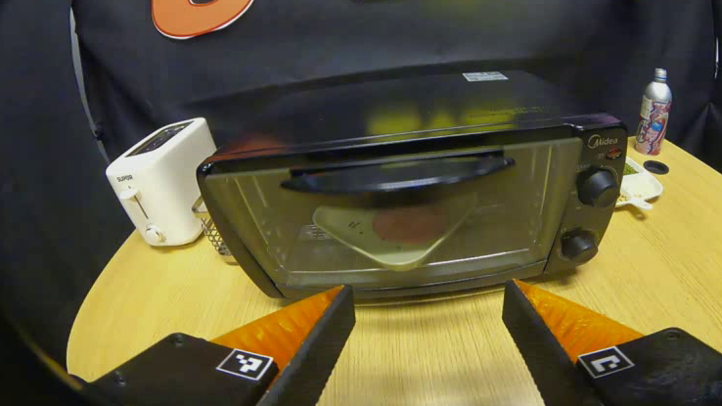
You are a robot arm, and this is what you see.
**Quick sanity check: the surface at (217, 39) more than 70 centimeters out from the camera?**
No

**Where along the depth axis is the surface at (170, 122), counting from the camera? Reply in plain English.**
Its depth is about 56.8 centimeters.

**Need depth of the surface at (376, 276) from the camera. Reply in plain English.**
I'd say 27.1 centimeters.

